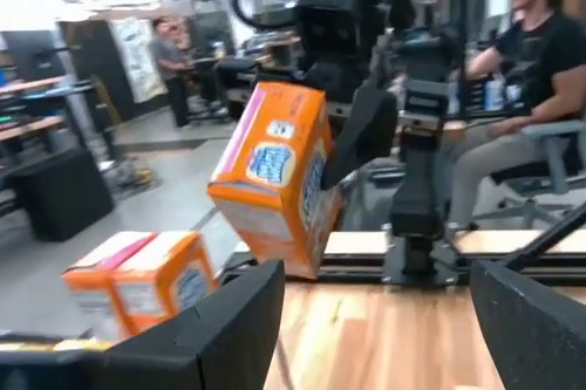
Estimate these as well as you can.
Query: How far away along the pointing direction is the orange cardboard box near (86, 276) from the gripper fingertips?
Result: The axial distance from the jaws to the orange cardboard box near (86, 276) is 6.9 inches.
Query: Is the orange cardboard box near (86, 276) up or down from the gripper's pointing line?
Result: In the end effector's frame, the vertical direction toward the orange cardboard box near (86, 276) is down.
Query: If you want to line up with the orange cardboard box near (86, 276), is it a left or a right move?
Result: The orange cardboard box near (86, 276) is positioned to the gripper's left.
